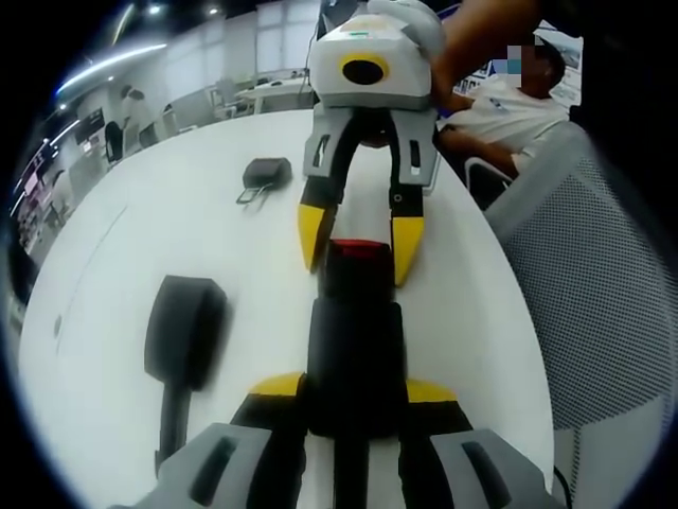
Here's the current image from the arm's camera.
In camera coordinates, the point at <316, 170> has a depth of 15.4 centimeters.
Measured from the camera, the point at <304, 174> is 15.8 centimeters away.
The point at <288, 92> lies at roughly 138.2 centimeters from the camera.
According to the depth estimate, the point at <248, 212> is 21.5 centimeters from the camera.
